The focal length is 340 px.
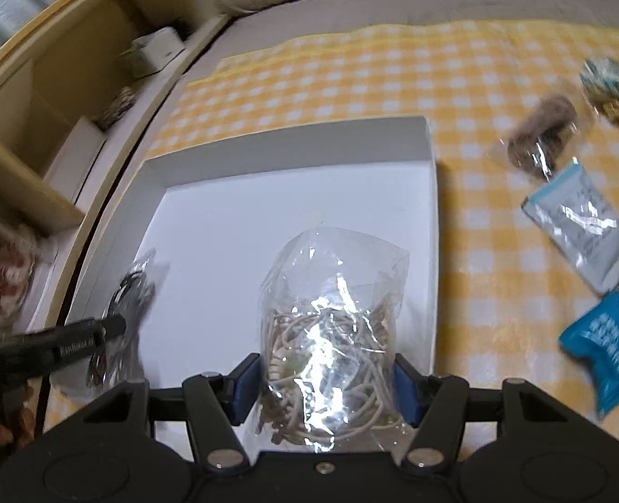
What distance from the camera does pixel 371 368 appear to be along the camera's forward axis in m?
0.121

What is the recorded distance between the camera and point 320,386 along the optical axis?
0.120m

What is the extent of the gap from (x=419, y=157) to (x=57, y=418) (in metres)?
0.481

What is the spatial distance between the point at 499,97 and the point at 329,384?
1.127 ft

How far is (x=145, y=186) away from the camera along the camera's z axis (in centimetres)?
37.1

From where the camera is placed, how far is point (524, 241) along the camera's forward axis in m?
0.217

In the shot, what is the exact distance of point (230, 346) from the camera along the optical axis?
256 millimetres

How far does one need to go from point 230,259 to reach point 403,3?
56.4 cm

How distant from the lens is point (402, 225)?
26.3cm

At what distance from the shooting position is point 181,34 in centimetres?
74.2

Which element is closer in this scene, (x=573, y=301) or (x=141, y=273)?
(x=573, y=301)

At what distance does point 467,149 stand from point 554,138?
8.7 cm

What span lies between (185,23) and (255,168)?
762 millimetres

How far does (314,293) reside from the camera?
14.3cm

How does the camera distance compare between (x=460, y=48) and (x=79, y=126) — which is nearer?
(x=460, y=48)

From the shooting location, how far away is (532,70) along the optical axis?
298 millimetres

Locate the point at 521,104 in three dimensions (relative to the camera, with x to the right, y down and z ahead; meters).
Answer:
(0.217, -0.158, 0.283)

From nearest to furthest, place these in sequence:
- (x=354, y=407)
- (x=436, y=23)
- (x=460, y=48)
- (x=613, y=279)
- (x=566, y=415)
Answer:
(x=566, y=415), (x=354, y=407), (x=613, y=279), (x=460, y=48), (x=436, y=23)

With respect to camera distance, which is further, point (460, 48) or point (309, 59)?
point (309, 59)

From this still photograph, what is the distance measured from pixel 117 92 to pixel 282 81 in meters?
0.538

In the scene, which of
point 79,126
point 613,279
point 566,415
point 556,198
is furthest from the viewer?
point 79,126

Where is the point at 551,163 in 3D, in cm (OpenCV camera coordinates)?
(20.7, -8.1, 23.5)

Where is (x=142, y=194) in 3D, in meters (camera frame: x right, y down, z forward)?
(-0.198, -0.069, 0.368)
